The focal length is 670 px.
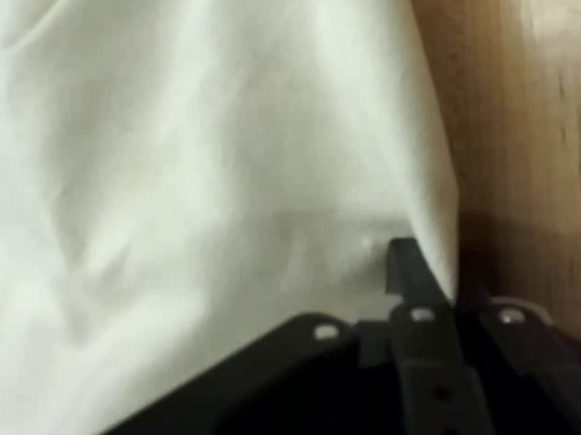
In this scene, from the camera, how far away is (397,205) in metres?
0.161

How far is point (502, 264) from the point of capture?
164 mm

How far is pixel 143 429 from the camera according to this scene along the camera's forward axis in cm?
9.4

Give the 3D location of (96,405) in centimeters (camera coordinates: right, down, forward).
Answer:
(-5.0, 4.9, 17.6)

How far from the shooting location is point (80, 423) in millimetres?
180

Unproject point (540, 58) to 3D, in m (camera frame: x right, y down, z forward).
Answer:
(0.060, -0.038, 0.160)

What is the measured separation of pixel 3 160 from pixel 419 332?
0.148 meters

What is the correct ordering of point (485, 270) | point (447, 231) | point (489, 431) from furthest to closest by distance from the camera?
1. point (485, 270)
2. point (447, 231)
3. point (489, 431)

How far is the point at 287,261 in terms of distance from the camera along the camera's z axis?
0.553 feet

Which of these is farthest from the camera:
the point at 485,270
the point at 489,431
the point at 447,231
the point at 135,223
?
the point at 135,223

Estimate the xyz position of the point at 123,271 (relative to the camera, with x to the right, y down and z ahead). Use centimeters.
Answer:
(-4.6, 1.5, 18.6)

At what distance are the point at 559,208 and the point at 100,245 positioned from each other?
12.3cm

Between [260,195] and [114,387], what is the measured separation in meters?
0.062

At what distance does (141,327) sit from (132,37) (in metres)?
0.085

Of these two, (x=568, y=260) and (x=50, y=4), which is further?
(x=50, y=4)

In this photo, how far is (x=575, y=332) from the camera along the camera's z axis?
0.502 feet

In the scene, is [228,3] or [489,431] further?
[228,3]

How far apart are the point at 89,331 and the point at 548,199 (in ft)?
0.417

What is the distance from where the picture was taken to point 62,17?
0.200 m

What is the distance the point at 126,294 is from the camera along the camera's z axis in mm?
185

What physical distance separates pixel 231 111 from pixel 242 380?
0.088 m

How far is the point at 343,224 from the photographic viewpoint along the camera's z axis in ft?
0.549

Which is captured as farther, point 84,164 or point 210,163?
point 84,164
